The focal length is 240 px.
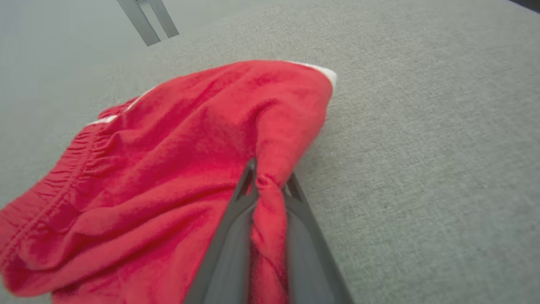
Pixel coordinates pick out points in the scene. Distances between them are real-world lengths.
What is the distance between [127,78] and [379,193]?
28.2 centimetres

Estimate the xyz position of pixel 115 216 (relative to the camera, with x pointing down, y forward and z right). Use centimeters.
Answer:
(3.0, 10.8, -7.2)

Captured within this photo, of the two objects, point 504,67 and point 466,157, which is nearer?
point 466,157

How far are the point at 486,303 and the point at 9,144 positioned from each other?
403 mm

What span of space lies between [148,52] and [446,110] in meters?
0.330

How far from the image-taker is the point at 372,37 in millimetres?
206

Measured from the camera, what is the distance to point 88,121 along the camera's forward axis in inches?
8.68

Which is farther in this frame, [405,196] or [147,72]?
[147,72]

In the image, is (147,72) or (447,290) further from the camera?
(147,72)

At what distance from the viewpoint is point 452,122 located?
13.6cm

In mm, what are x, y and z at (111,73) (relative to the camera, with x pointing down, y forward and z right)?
(-100, 289, -202)

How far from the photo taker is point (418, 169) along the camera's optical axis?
12.4 centimetres

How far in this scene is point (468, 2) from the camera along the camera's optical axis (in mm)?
213

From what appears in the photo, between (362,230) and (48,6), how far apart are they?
2.515 feet

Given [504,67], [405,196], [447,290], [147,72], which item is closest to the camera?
[447,290]

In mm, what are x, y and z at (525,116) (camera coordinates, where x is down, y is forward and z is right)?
(-19, 128, 138)

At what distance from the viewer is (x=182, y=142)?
10.9cm

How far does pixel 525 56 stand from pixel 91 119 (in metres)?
0.352

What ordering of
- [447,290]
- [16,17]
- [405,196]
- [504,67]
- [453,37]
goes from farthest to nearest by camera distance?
[16,17] > [453,37] > [504,67] > [405,196] > [447,290]

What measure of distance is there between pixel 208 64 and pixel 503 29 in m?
0.247

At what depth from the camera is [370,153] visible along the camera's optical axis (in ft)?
0.444

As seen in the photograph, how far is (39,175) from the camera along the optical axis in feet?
0.617

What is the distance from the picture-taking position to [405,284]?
9.9cm
